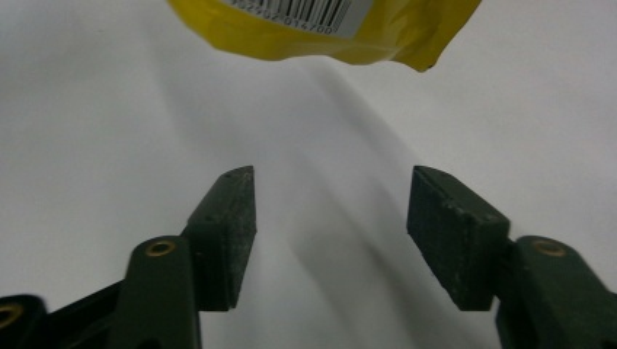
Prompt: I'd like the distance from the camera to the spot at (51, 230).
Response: 5.7in

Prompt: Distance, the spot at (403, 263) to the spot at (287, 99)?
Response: 3.6in

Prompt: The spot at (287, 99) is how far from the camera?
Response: 6.1in

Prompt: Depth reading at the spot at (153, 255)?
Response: 2.4in

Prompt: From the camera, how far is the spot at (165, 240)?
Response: 2.6in

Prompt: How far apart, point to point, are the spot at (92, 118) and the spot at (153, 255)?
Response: 6.0in

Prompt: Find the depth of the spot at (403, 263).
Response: 4.4in

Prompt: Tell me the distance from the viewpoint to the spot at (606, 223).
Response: 4.1in

